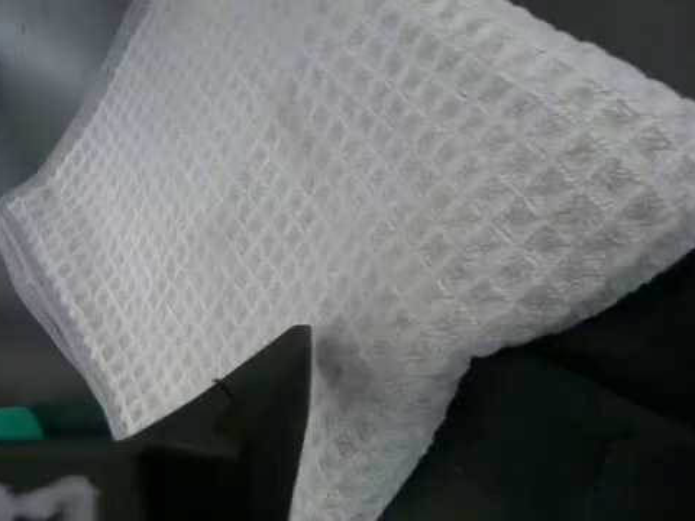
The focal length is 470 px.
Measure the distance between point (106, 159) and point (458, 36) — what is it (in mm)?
157

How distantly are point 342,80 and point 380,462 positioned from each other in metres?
0.095

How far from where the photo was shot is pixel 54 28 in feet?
0.766

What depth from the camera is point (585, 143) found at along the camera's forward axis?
3.27 inches

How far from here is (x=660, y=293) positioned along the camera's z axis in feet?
0.289

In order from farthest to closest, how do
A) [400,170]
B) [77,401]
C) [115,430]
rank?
[77,401], [115,430], [400,170]

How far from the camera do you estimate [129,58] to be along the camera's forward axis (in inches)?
7.48

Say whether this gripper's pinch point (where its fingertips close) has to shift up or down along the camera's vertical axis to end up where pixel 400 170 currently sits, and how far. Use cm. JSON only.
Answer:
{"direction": "up", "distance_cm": 4.0}

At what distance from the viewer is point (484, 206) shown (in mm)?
94

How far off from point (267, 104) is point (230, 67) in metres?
0.025

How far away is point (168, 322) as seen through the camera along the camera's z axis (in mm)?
161

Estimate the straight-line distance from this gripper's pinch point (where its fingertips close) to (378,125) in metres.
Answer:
0.052

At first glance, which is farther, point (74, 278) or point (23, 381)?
point (23, 381)

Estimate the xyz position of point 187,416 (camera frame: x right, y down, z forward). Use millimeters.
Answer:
(-22, 21, 63)

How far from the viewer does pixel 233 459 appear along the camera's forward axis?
0.052 meters

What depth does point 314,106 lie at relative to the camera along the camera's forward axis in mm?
129

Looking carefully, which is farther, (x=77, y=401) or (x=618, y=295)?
(x=77, y=401)

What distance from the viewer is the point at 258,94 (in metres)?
0.145

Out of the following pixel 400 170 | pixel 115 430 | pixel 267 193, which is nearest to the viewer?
pixel 400 170

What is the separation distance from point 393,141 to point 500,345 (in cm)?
5.2

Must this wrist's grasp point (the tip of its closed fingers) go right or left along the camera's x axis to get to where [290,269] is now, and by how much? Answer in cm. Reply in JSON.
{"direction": "left", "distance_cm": 2.5}

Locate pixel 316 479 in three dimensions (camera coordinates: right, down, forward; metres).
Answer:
(-0.008, 0.054, 0.114)

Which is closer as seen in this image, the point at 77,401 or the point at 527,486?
the point at 527,486

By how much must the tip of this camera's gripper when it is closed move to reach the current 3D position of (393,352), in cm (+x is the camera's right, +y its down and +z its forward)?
(0.1, 0.1, -0.6)

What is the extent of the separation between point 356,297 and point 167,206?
0.299 ft

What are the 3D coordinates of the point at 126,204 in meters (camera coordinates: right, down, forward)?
(-0.087, -0.022, 0.183)

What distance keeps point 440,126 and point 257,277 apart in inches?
2.67
